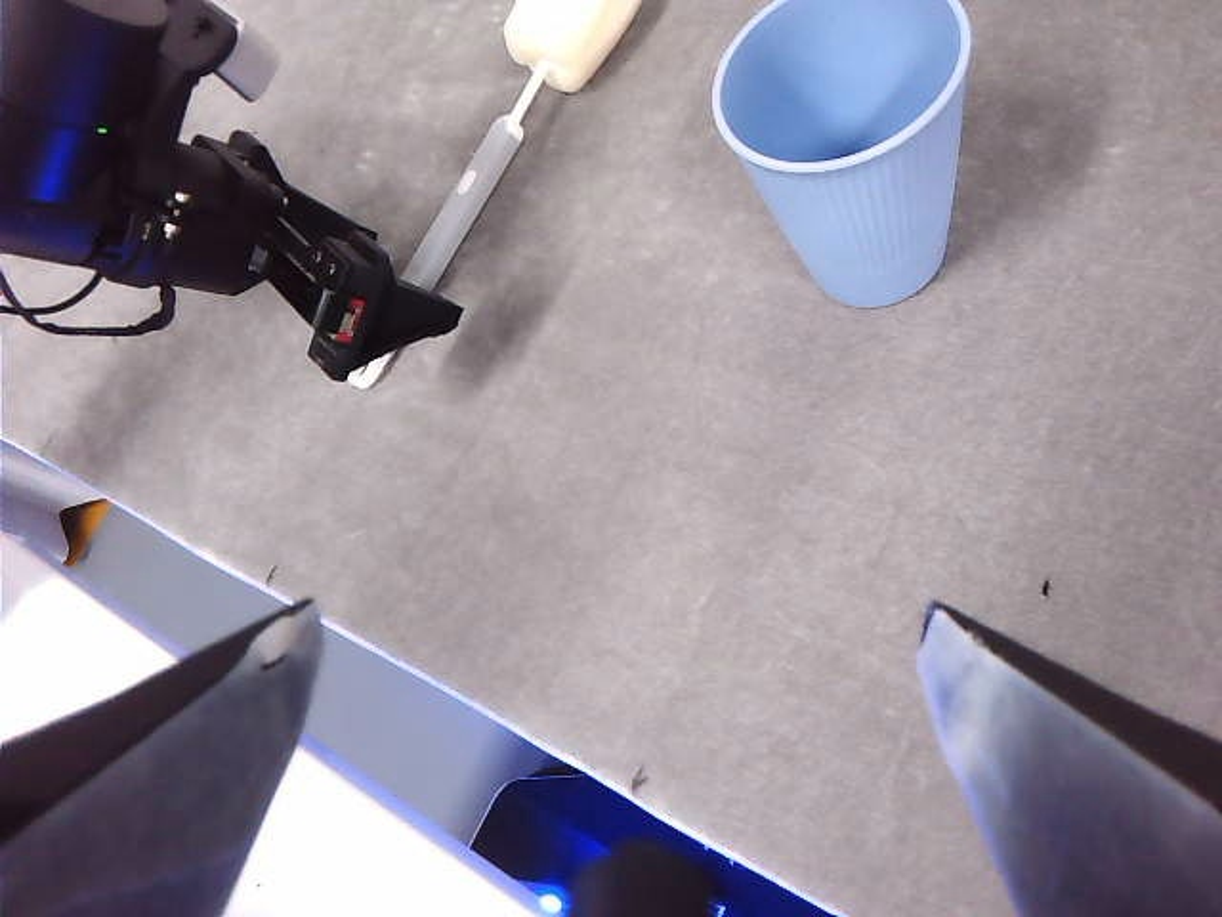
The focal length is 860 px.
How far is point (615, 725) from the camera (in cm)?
33.8
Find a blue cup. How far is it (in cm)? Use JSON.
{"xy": [837, 94], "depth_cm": 32.5}
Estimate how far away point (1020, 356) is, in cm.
33.2
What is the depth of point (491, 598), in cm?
37.9
